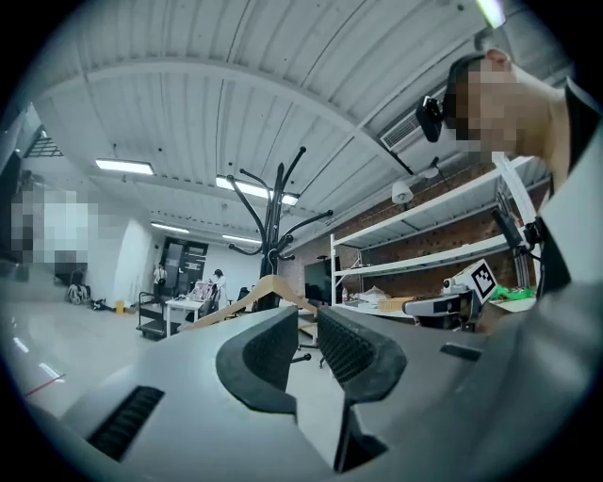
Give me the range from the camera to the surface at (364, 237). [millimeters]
1694 millimeters
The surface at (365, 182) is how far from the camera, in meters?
2.157 meters
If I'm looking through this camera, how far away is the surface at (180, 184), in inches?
79.4 inches
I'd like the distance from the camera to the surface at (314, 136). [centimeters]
145.8 centimeters
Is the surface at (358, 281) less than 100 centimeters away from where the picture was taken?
no
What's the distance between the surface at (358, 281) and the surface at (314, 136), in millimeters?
2187 millimeters
